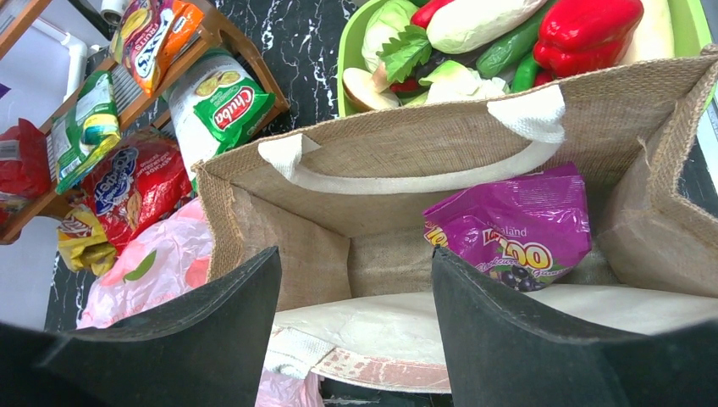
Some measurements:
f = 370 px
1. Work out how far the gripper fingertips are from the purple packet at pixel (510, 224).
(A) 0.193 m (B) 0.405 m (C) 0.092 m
A
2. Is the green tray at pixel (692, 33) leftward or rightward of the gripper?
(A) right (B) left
A
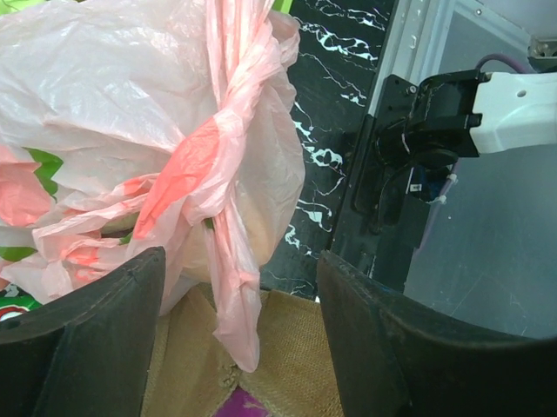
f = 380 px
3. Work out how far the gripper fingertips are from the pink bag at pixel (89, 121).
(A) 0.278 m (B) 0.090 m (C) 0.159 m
B
